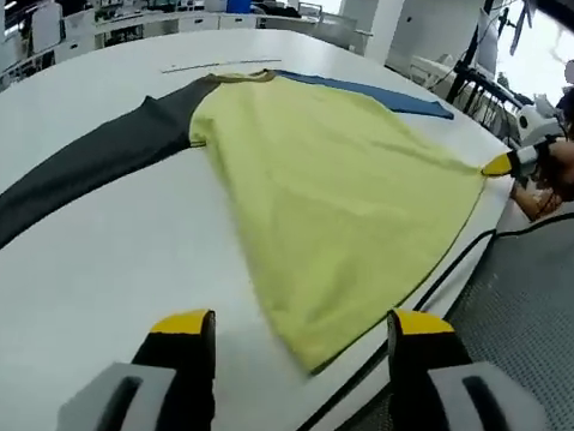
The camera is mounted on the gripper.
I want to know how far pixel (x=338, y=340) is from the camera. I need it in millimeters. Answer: I'd say 137mm.
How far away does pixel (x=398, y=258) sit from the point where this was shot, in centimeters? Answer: Maybe 18.5cm.
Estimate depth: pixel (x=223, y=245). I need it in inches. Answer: Its depth is about 6.8in.
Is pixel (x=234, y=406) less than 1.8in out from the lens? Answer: no
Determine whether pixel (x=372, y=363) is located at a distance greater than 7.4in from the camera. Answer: no
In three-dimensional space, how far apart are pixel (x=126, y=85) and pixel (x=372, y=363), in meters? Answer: Somewhere around 0.527m.
